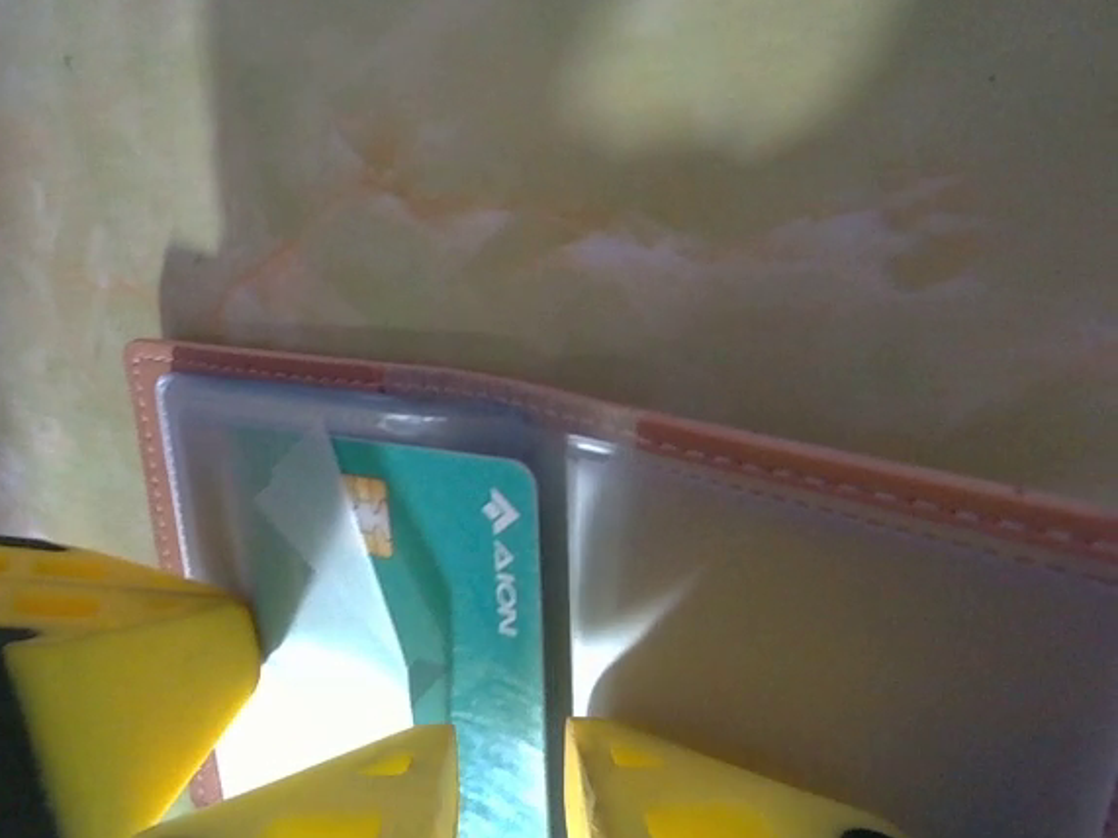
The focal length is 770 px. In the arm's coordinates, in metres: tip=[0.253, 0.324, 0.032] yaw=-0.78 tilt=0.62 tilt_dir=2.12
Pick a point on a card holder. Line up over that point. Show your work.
Card holder: at (880, 635)
Spot straight below the gripper: (554, 715)
Offset right in the image ≈ 0.037 m
Offset up in the image ≈ 0.021 m
Image right, in the arm's axes = (cos(yaw), sin(yaw)) = (cos(-0.78), sin(-0.78)) = (0.711, -0.703)
Image up, in the arm's axes = (-sin(yaw), cos(yaw)) = (0.703, 0.711)
Move = offset right × image right + offset up × image up = 0.037 × (0.711, -0.703) + 0.021 × (0.703, 0.711) = (0.041, -0.011) m
New position = tip + move = (0.253, 0.324) + (0.041, -0.011) = (0.294, 0.313) m
Distance to move = √(0.041² + (-0.011)²) = 0.042 m
Already lined up (within 0.02 m)? 0.042 ≥ 0.02, so no
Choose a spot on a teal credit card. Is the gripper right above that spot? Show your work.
Teal credit card: at (445, 517)
Spot straight below the gripper: (554, 715)
Offset right in the image ≈ -0.015 m
Offset up in the image ≈ 0.026 m
Image right, in the arm's axes = (cos(yaw), sin(yaw)) = (cos(-0.78), sin(-0.78)) = (0.711, -0.703)
Image up, in the arm's axes = (-sin(yaw), cos(yaw)) = (0.703, 0.711)
Move = offset right × image right + offset up × image up = -0.015 × (0.711, -0.703) + 0.026 × (0.703, 0.711) = (0.008, 0.029) m
New position = tip + move = (0.253, 0.324) + (0.008, 0.029) = (0.261, 0.353) m
Distance to move = √(0.008² + 0.029²) = 0.030 m
Lined up (within 0.02 m)? 0.030 ≥ 0.02, so no
